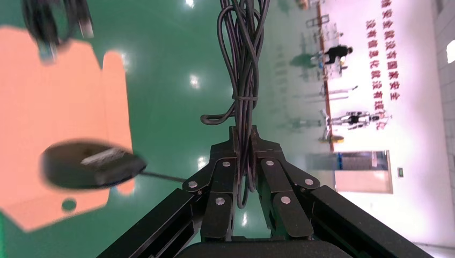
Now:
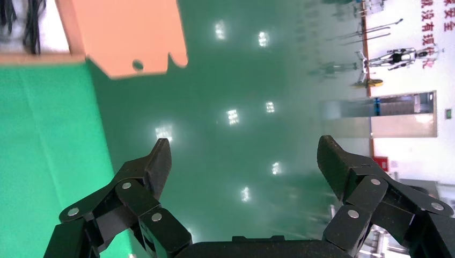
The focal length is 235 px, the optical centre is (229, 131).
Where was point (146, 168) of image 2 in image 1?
on the gripper
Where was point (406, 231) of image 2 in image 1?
on the gripper
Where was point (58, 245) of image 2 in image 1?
on the gripper
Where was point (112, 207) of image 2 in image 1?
on the gripper
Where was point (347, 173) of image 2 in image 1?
on the gripper
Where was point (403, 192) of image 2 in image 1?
on the gripper
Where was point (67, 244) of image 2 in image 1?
on the gripper
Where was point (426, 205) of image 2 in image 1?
on the gripper
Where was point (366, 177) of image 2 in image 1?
on the gripper
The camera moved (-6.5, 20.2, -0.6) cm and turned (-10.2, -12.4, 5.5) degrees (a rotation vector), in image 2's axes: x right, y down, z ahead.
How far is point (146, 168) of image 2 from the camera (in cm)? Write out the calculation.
Same point in image 1: it moves with the camera, so can't triangulate
Depth by eye ≈ 11.3 cm
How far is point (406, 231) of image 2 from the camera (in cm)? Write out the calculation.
Same point in image 1: it moves with the camera, so can't triangulate
Depth by eye ≈ 9.3 cm
